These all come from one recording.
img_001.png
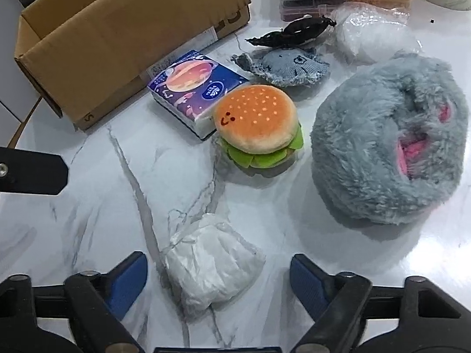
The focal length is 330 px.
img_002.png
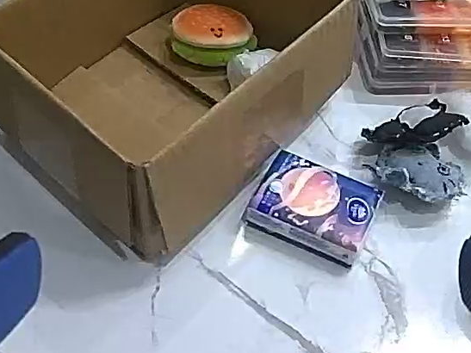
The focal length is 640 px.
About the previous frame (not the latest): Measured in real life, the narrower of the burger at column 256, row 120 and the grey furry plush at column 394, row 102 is the burger.
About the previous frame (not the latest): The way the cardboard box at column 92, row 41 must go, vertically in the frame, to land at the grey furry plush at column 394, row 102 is down.
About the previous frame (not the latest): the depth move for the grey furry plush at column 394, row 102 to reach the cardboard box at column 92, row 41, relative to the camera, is farther
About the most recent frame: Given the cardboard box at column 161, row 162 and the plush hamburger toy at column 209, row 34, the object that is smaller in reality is the plush hamburger toy.
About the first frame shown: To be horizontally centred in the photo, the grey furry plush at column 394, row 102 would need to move left.
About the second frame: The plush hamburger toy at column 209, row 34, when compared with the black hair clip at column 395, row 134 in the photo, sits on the left.
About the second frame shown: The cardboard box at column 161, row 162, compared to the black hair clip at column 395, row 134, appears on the left side in the image.
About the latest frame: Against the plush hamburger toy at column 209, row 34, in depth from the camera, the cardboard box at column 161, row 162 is closer.
